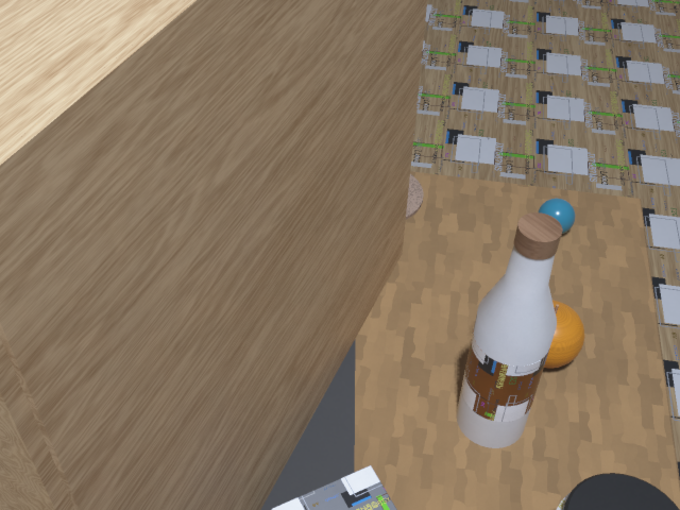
From the viewpoint of this photo, the point at (330, 378) is 29.1 inches away.
Of the bottle at (511, 339) and the ball at (559, 213), the camera is closer to the bottle.
Between the point at (213, 222) and the point at (572, 180), the more distant from the lens is the point at (572, 180).
The point at (330, 378) and the bottle at (511, 339) are 7.9 inches apart.
From where the picture was taken, the point at (592, 478) is about 21.1 inches away.
Between the point at (539, 284) and the ball at (559, 213), the distance is 12.2 inches.
Between the point at (539, 284) and the point at (333, 36), the more distant from the lens is the point at (539, 284).
The estimated depth of the point at (537, 337) from the camera is 23.7 inches.
